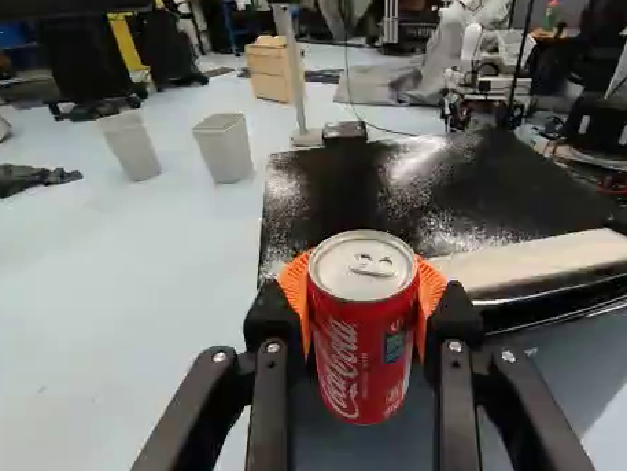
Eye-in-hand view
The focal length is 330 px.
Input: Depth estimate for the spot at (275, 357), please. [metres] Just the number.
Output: 0.13
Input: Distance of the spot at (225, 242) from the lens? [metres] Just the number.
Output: 1.74
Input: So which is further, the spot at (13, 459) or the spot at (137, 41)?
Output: spot at (137, 41)
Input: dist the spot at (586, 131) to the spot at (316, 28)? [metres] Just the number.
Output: 7.24
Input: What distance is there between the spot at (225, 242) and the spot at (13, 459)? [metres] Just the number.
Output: 0.99
